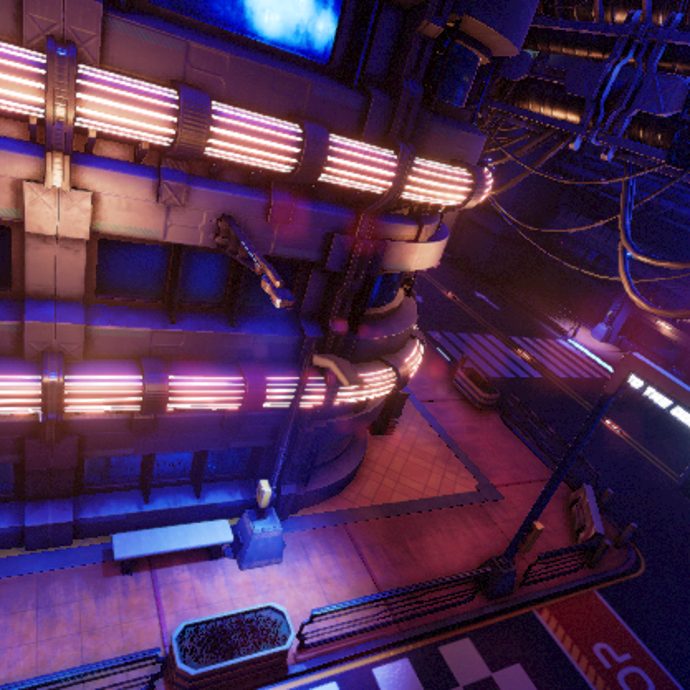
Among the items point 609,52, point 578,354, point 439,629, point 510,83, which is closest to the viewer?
point 439,629

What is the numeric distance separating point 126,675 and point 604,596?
1276 centimetres

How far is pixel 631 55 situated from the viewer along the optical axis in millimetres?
12239

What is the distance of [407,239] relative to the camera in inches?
453

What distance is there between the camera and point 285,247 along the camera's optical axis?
10.1 meters

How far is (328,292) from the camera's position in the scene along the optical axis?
11328 mm

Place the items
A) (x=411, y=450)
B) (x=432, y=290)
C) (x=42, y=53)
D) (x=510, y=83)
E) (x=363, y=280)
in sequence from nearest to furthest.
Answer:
(x=42, y=53) → (x=363, y=280) → (x=510, y=83) → (x=411, y=450) → (x=432, y=290)

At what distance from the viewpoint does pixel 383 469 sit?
16.8 m

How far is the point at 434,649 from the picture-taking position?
1177cm

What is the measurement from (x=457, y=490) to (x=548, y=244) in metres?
30.6

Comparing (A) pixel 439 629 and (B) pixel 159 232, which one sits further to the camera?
(A) pixel 439 629

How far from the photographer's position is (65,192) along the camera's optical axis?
319 inches

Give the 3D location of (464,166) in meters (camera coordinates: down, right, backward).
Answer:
(-3.54, 2.41, -10.71)

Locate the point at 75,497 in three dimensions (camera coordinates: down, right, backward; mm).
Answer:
(3370, -5895, -11685)

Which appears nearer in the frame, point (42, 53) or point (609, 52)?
point (42, 53)

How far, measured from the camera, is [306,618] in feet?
37.5

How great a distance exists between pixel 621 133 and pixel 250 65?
8798 mm

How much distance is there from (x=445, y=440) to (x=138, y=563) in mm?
11436

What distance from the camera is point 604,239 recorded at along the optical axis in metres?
37.2

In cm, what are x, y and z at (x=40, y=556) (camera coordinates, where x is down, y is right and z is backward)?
(444, -633, -1106)

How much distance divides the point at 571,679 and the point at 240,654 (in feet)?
26.5

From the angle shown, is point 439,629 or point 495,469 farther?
point 495,469

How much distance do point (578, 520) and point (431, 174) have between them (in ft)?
41.9
